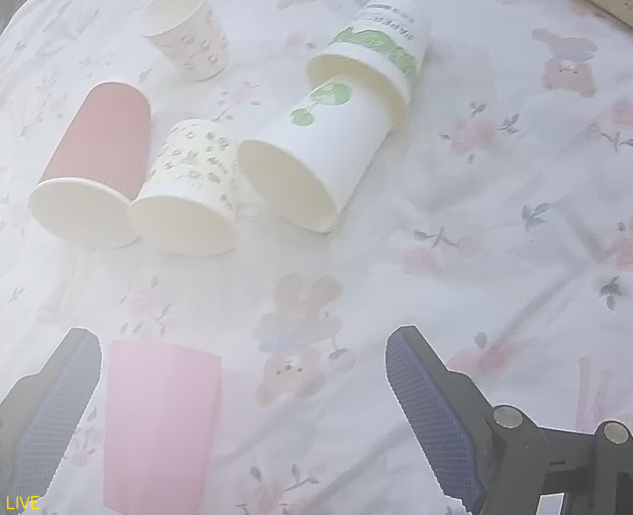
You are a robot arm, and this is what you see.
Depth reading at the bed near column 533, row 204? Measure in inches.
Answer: about 8.8 in
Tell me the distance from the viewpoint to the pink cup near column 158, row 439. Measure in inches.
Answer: about 7.3 in
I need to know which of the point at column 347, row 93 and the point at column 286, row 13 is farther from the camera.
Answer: the point at column 286, row 13
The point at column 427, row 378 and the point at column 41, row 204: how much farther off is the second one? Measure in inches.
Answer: about 5.9 in
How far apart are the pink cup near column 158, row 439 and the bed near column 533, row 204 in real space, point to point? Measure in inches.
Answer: about 9.5 in
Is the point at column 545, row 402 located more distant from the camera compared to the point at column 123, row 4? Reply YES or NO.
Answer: NO
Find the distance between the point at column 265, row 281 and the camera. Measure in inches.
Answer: about 10.1 in
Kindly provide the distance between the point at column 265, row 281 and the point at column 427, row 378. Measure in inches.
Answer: about 6.7 in
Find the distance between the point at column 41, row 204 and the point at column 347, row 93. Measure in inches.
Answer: about 8.7 in
